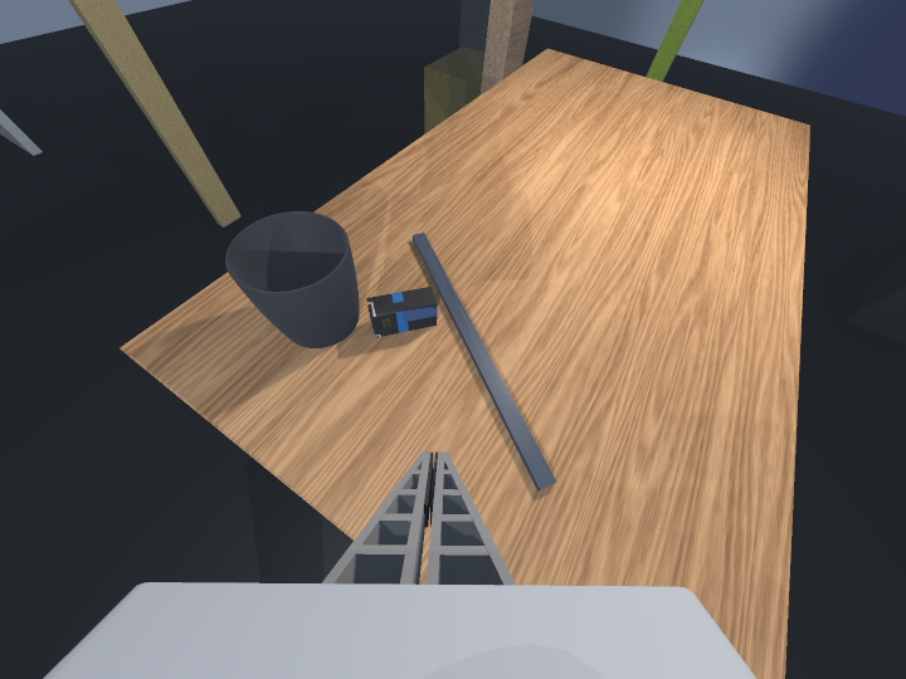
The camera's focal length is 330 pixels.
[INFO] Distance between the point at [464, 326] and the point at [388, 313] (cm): 7
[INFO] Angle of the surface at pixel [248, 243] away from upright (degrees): 1
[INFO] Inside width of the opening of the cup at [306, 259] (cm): 8
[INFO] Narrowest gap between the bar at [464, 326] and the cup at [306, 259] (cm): 8
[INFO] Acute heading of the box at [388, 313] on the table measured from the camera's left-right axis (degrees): 16
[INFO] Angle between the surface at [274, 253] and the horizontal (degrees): 86
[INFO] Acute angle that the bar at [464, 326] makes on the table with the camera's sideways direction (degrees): 67
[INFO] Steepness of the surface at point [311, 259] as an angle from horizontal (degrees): 84
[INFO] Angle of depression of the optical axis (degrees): 58
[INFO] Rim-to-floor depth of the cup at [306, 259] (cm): 8
